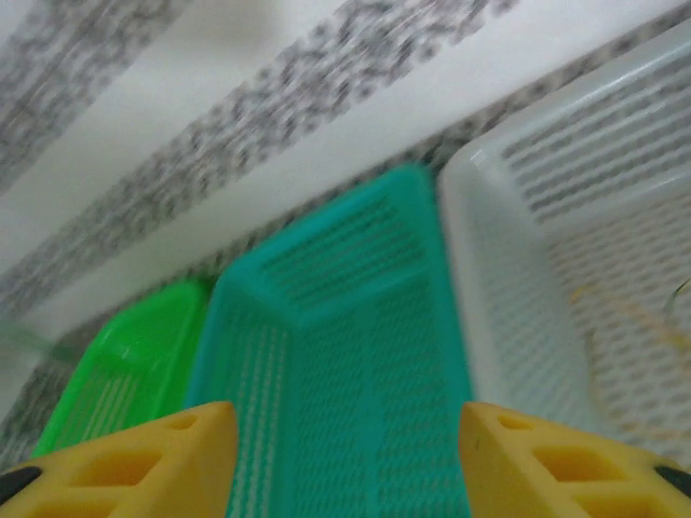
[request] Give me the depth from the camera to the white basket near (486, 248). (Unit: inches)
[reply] 11.7 inches
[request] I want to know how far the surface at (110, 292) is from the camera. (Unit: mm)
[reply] 618 millimetres
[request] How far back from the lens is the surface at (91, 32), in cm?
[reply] 33.0 centimetres
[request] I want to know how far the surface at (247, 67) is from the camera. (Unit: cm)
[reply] 34.2 centimetres
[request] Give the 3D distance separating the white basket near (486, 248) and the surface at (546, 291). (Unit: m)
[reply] 0.074 metres
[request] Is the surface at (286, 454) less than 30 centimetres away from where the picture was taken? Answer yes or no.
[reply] no
